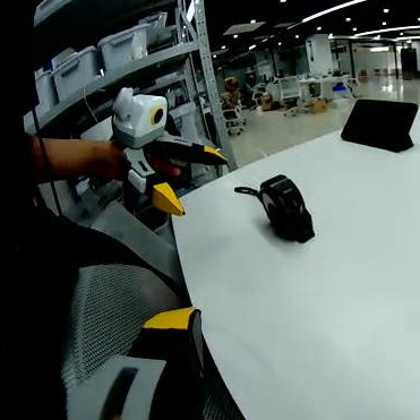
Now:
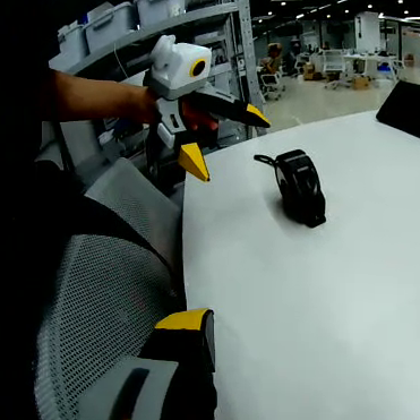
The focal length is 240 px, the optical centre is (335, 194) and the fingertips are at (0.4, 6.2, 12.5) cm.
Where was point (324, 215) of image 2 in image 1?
[313, 230]
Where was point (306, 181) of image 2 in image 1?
[292, 201]
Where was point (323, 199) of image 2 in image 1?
[309, 216]
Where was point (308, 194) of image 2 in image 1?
[295, 212]
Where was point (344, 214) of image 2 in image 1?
[329, 227]
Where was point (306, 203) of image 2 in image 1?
[294, 221]
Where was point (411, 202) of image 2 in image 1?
[387, 206]
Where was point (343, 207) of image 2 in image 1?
[327, 221]
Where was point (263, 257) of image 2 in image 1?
[263, 275]
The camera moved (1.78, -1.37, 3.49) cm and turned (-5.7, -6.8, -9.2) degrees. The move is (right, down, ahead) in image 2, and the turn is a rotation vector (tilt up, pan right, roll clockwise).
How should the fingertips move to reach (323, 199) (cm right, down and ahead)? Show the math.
Same point in image 1: (309, 216)
Lens distortion: small
Corrected for the turn = (309, 216) rotated by (5.7, 6.8, 9.2) degrees = (336, 190)
Parallax in x = 336 - 323 = 13 px
Pixels from centre = 336 - 335 = 1 px
Depth = (focal length * move right - pixels from centre * move ahead) / parallax = (240 * 1.78 - 1 * 3.49) / 13 = (427.2 - 3.49) / 13 = 423.71 / 13 = 32.6 cm
Right of the camera = (x - centre x) * depth / focal length = (323 - 335) * 32.6 / 240 = -1.6 cm
Down from the camera = (y - centre y) * depth / focal length = (199 - 194) * 32.6 / 240 = 0.7 cm
From the fingertips = (right, down, depth) - fingertips = (-1.6, 0.7, 32.6) - (0.4, 6.2, 12.5) = (-2.0, -5.5, 20.1) cm
Would the fingertips close on that exact spot? no
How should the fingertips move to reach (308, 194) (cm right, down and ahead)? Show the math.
Same point in image 1: (295, 212)
Lens distortion: small
Corrected for the turn = (295, 212) rotated by (5.7, 6.8, 9.2) degrees = (323, 184)
Parallax in x = 323 - 308 = 15 px
Pixels from centre = 323 - 335 = -12 px
Depth = (focal length * move right - pixels from centre * move ahead) / parallax = (240 * 1.78 - (-12) * 3.49) / 15 = (427.2 - (-41.88)) / 15 = 469.08 / 15 = 31.3 cm
Right of the camera = (x - centre x) * depth / focal length = (308 - 335) * 31.3 / 240 = -3.5 cm
Down from the camera = (y - centre y) * depth / focal length = (194 - 194) * 31.3 / 240 = 0.0 cm
From the fingertips = (right, down, depth) - fingertips = (-3.5, 0.0, 31.3) - (0.4, 6.2, 12.5) = (-3.9, -6.2, 18.8) cm
Would the fingertips close on that exact spot? no
